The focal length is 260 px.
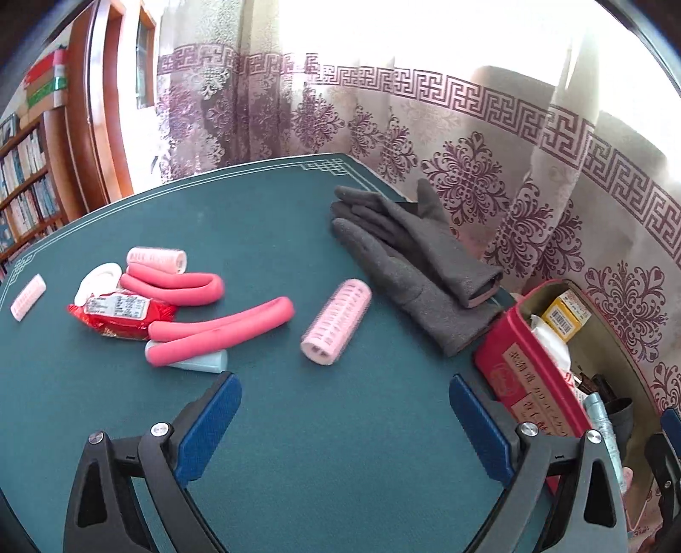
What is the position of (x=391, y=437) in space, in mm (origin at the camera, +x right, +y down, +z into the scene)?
(32, 94, 158)

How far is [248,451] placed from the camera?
0.141 metres

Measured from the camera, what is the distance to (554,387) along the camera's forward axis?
12.6 cm

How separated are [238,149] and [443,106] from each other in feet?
1.305

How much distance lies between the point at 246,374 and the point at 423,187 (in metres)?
0.274

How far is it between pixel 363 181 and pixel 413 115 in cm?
14.1

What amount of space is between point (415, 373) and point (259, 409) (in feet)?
0.392

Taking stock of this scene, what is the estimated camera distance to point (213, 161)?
39.4cm

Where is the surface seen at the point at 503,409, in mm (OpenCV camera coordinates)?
(59, 41, 77)

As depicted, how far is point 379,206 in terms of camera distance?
25.5 cm

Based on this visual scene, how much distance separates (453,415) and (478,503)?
75 millimetres

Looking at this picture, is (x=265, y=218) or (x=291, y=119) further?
(x=291, y=119)

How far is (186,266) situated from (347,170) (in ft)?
1.038

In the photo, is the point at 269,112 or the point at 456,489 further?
the point at 269,112

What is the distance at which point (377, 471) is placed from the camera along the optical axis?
0.142 m

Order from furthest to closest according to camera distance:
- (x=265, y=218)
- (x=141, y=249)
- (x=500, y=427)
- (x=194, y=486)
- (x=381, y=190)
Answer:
(x=381, y=190) → (x=265, y=218) → (x=141, y=249) → (x=194, y=486) → (x=500, y=427)

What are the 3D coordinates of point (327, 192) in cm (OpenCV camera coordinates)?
(-2.4, -15.6, 36.1)

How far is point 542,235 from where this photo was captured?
0.200 meters

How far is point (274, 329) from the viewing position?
0.206 meters

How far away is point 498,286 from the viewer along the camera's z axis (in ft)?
0.826

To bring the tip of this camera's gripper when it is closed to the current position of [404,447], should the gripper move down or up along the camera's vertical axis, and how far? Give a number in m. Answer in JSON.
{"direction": "down", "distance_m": 0.066}

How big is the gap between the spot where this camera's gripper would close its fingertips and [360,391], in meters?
0.060

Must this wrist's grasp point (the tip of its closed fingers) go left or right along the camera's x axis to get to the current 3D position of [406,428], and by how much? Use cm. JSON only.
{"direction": "right", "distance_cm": 4.4}

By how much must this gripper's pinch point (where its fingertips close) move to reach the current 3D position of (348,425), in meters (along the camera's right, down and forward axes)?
(0.003, 0.051, 0.032)

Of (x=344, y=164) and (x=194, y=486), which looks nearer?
(x=194, y=486)

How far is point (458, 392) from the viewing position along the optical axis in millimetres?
100

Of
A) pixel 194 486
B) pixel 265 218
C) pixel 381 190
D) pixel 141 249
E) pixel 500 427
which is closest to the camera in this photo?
pixel 500 427
